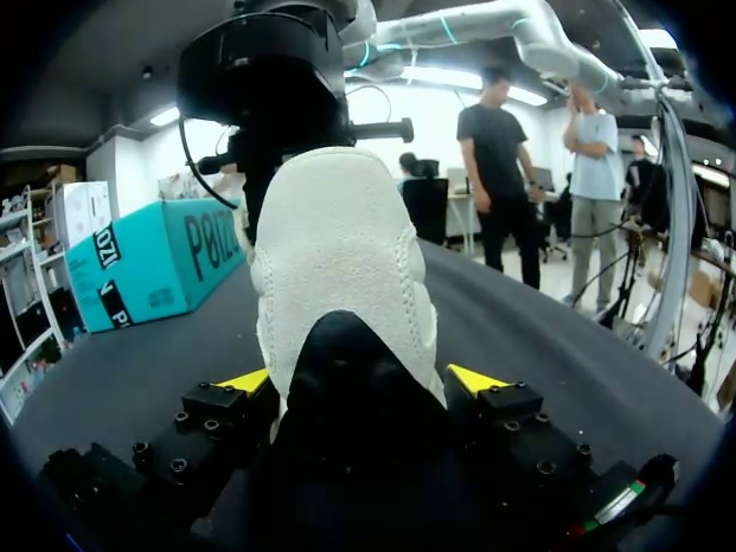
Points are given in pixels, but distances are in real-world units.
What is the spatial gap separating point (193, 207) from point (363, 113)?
3.166 m

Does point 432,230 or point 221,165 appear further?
point 432,230

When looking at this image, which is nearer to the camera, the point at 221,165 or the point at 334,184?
the point at 334,184

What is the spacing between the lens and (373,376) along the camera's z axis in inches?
2.68

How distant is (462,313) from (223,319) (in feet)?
0.828

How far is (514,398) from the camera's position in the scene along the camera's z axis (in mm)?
63

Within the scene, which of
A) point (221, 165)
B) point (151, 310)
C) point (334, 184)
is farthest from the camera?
point (151, 310)

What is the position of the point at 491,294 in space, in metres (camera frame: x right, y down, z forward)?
(0.124, 0.018, 0.230)

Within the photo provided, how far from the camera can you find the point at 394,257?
0.081 meters

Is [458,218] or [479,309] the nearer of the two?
[479,309]

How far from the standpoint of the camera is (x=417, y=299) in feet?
0.270

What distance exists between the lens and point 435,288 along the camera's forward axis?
0.859 ft

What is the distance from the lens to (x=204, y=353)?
183 millimetres

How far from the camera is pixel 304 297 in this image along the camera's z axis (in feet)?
0.256

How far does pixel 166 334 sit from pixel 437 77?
3.867 m

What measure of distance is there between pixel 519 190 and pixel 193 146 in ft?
11.989

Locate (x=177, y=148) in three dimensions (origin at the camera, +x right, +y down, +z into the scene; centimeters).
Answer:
(-262.8, -178.9, 237.5)

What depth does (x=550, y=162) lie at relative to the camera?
3.402 metres

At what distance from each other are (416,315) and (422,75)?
12.161 feet

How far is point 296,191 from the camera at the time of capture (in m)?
0.083

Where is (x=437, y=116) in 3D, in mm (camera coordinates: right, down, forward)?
(994, -2258, 2928)

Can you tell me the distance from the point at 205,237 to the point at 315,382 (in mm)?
403

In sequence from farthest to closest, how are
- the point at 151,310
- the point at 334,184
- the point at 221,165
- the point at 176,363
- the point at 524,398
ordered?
the point at 151,310, the point at 176,363, the point at 221,165, the point at 334,184, the point at 524,398
